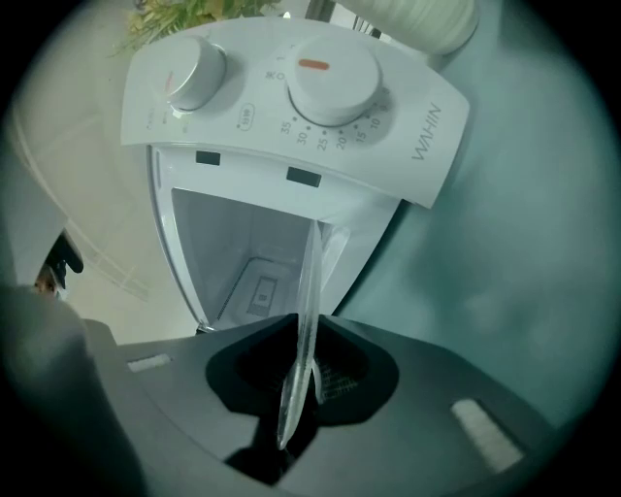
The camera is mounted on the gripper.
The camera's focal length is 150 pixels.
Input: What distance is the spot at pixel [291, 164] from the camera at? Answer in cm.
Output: Roughly 9.4 cm
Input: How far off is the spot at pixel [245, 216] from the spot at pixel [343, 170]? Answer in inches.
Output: Roughly 12.8 in
